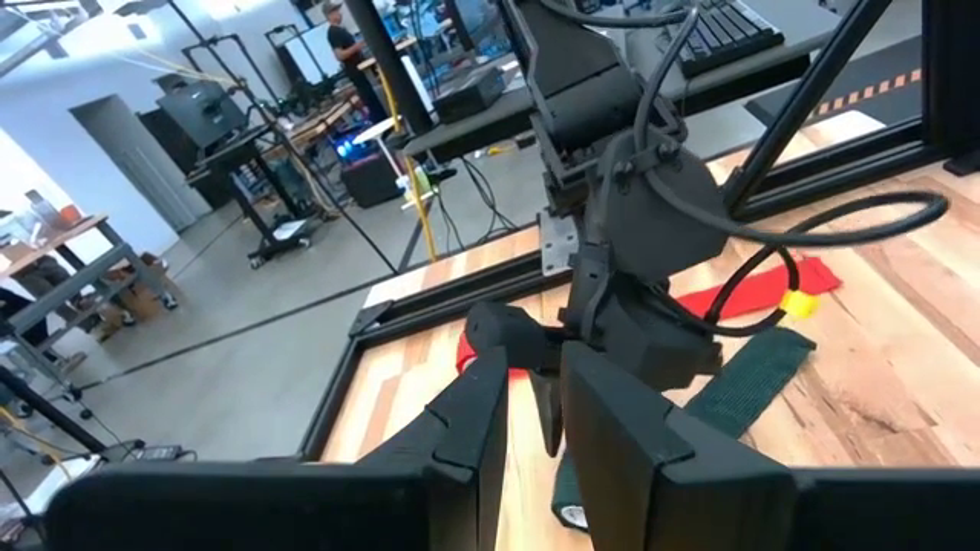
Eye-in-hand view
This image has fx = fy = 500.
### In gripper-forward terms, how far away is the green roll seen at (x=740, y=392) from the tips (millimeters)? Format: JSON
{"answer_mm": 245}

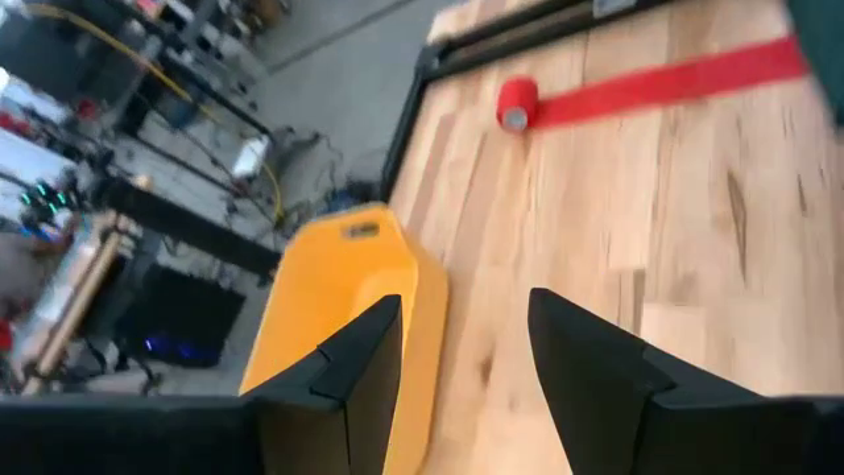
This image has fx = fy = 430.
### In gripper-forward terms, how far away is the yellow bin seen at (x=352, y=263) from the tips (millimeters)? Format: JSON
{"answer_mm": 404}

